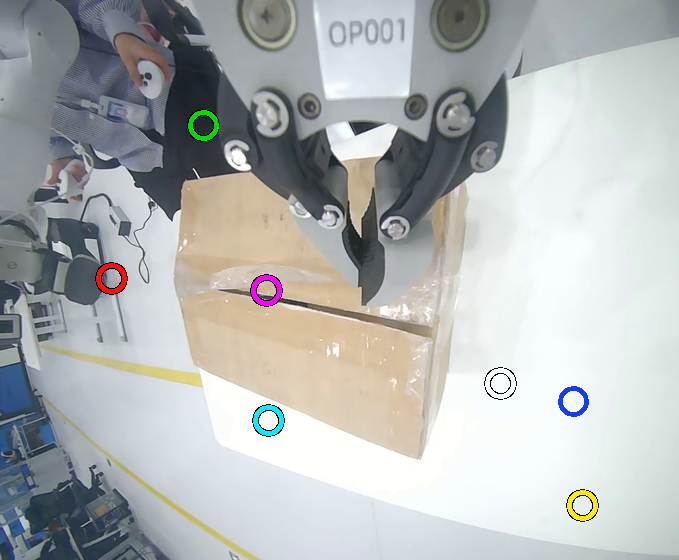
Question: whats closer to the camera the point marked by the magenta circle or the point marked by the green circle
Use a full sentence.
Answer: In the comparison between the point marked by the magenta circle and the point marked by the green circle, the closer to the camera is the point marked by the magenta circle.

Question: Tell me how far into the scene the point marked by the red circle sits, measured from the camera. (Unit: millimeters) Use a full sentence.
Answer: From the lens, the point marked by the red circle is about 2297 millimeters away.

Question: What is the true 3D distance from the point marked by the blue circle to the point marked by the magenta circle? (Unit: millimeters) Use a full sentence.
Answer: The estimated distance from the point marked by the magenta circle to the point marked by the blue circle is 366 millimeters.

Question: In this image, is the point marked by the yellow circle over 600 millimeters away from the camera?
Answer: No.

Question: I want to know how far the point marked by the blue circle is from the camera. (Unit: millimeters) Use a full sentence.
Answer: Along the camera's viewing axis, the point marked by the blue circle is 280 millimeters out.

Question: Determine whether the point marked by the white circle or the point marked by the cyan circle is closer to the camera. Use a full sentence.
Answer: Looking at the point marked by the white circle and the point marked by the cyan circle, what sits nearer the lens is the point marked by the white circle.

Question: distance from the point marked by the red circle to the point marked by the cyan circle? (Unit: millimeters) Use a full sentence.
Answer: The distance of the point marked by the red circle from the point marked by the cyan circle is about 2801 millimeters.

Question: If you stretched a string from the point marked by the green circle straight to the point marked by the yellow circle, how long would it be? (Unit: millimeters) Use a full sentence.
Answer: A string stretched from the point marked by the green circle to the point marked by the yellow circle would measure 1087 millimeters.

